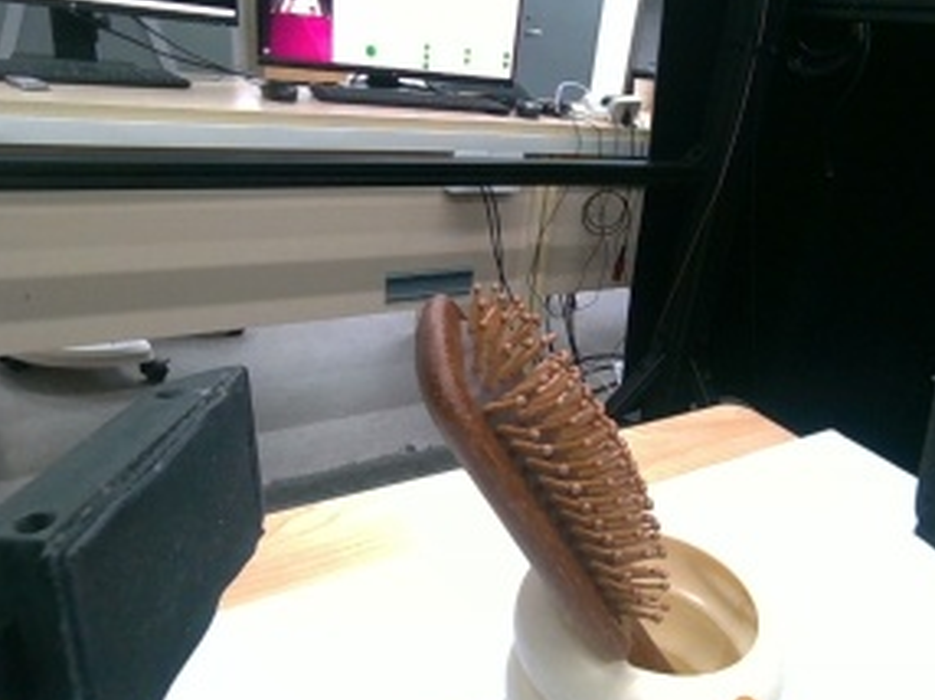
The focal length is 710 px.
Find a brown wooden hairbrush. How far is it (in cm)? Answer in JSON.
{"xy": [531, 436], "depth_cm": 19.2}
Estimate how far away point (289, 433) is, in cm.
167.1
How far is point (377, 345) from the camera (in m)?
2.17
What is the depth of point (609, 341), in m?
2.17
